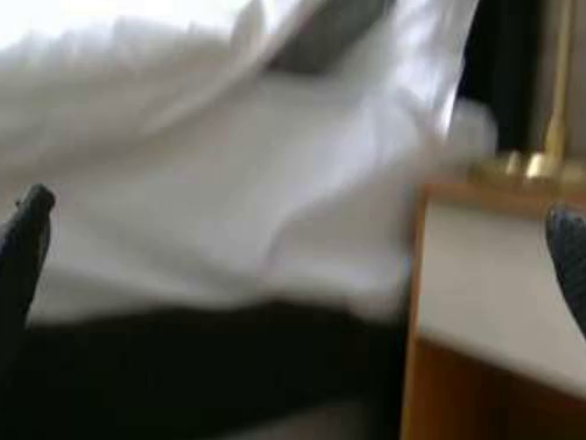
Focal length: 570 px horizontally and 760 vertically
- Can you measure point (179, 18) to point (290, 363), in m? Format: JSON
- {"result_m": 0.345}
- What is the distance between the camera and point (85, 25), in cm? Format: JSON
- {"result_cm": 48.9}
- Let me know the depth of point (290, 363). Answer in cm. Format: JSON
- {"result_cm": 71.1}
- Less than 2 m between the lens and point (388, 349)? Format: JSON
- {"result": true}
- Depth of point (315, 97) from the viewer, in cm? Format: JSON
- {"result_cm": 69.9}
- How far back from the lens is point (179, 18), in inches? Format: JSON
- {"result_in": 21.3}
